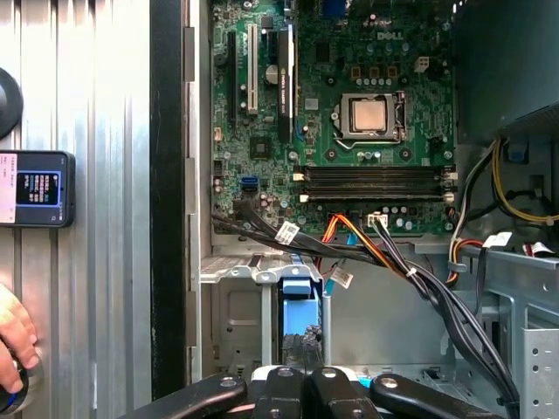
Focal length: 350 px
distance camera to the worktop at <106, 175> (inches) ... 14.3
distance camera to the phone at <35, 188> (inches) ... 13.8
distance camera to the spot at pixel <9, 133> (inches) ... 14.3
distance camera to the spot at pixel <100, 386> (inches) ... 14.4
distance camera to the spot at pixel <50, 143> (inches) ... 14.3
